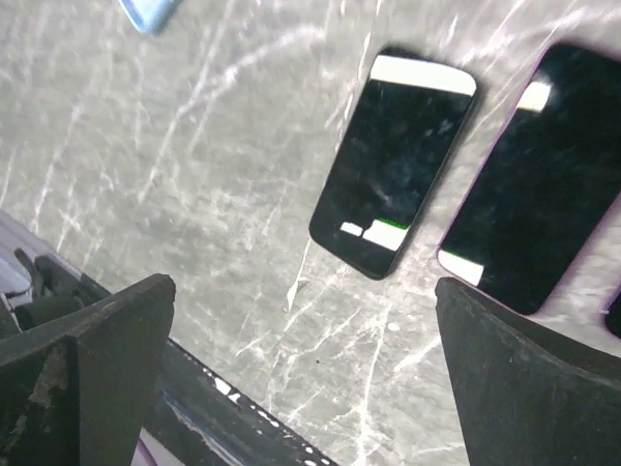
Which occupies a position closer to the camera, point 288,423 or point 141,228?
point 288,423

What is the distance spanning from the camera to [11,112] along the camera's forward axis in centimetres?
55.7

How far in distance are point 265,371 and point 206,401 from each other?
88 mm

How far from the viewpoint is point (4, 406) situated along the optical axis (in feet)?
0.236

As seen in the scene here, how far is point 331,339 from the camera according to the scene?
347 mm

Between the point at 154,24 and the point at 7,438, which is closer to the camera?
the point at 7,438

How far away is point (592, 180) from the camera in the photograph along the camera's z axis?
0.232 meters

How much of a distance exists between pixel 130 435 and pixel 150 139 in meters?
0.353

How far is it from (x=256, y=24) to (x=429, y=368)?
0.926ft

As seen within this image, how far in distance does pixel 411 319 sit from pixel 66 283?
1.380 feet

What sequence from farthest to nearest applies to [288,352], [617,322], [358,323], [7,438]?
[288,352] > [358,323] > [617,322] > [7,438]

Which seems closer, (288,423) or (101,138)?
(288,423)

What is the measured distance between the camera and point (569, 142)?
0.236 meters

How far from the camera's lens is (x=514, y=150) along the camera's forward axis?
0.827 feet

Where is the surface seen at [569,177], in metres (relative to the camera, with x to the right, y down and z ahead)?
(0.140, -0.030, 0.238)

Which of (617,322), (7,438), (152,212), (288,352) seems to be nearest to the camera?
(7,438)

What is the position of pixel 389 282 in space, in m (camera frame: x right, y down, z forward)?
(0.055, 0.034, 0.313)

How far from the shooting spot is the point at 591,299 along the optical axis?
0.247 m

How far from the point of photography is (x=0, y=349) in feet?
0.285

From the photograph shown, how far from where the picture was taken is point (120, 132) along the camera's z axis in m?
0.448

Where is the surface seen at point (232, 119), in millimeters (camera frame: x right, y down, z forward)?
(-64, -93, 368)

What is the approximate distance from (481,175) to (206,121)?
23.3 cm

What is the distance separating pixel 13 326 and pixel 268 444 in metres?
0.264
